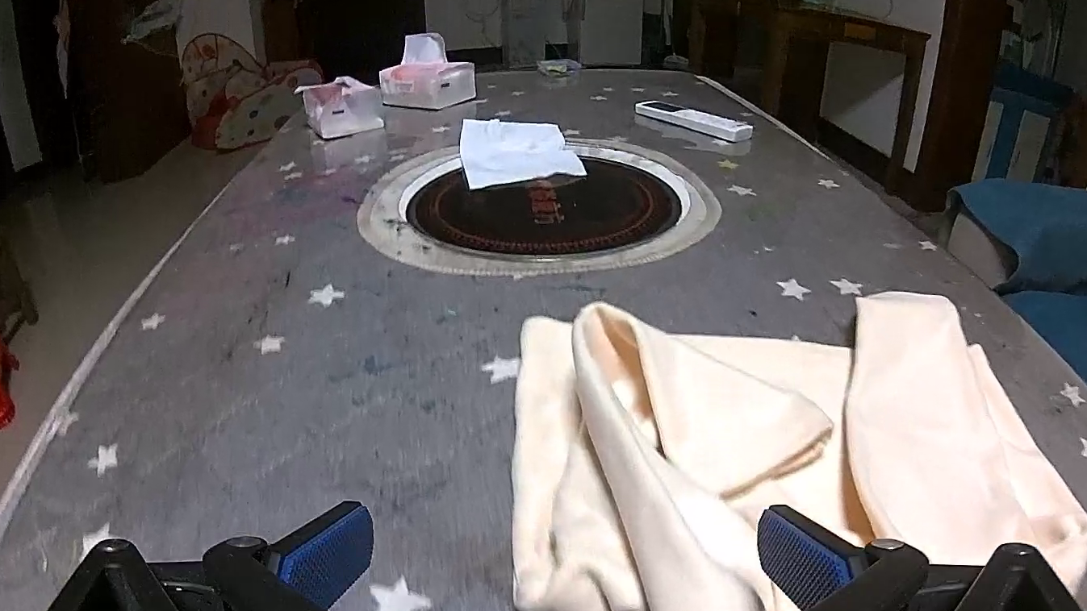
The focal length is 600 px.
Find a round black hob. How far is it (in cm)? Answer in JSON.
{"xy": [609, 209], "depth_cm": 50.5}
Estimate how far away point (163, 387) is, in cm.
31.0
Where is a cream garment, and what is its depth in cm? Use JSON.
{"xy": [636, 521], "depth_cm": 18.1}
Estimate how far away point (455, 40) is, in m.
4.320
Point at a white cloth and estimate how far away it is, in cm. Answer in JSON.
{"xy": [497, 154], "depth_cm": 59.7}
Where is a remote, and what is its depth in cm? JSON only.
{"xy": [712, 125], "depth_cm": 66.8}
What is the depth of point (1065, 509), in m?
0.220
